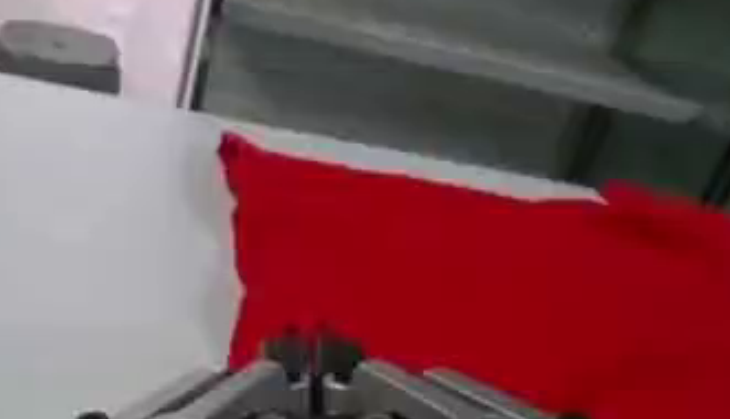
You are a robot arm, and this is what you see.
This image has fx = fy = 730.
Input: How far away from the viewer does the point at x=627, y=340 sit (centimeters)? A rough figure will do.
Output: 41 cm
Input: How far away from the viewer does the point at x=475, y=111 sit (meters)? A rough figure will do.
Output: 1.72 m
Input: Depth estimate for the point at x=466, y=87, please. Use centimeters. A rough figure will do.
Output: 169 cm
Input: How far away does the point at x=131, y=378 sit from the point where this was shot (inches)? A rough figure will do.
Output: 11 in
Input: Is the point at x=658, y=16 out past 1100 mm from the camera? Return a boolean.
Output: true
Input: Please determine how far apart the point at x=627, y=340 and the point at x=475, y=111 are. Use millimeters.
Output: 1347 mm
